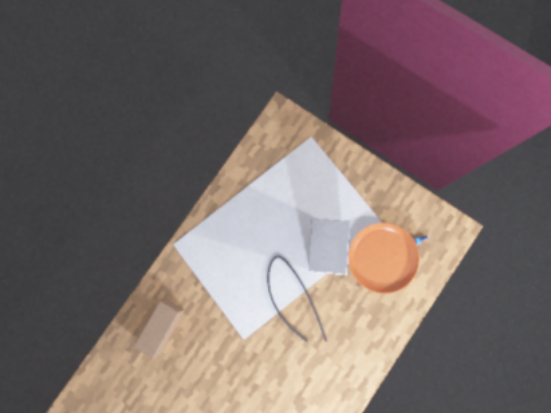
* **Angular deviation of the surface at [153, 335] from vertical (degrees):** 90°
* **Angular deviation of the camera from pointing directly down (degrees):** 9°
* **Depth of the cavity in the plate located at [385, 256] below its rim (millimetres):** 14 millimeters
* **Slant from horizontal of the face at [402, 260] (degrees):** 0°
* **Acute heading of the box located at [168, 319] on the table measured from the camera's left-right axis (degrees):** 61°
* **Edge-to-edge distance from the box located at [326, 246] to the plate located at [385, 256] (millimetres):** 15 millimeters
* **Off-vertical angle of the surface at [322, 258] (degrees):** 90°
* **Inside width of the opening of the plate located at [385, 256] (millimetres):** 143 millimeters
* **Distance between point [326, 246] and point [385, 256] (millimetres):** 237 millimeters
